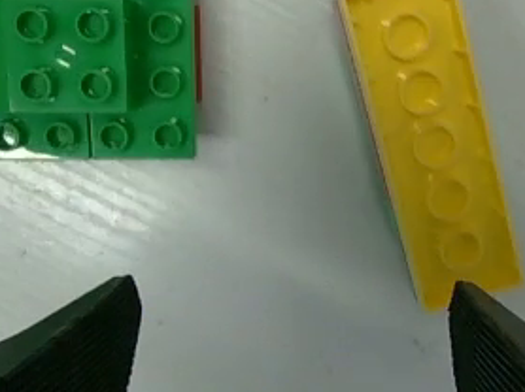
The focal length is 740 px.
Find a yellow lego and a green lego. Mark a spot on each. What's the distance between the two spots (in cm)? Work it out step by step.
Yellow lego: pixel (405, 23), depth ≈ 20.6 cm
Green lego: pixel (82, 31), depth ≈ 19.8 cm
Offset across the image ≈ 8.8 cm
Depth offset = 20.6 - 19.8 = 0.8 cm
Straight-line distance = sqrt(offset across the image^2 + depth offset^2) = sqrt(8.8^2 + 0.8^2) = 8.8 cm
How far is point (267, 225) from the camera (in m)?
0.263
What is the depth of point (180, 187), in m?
0.258
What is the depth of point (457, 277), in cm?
21.9
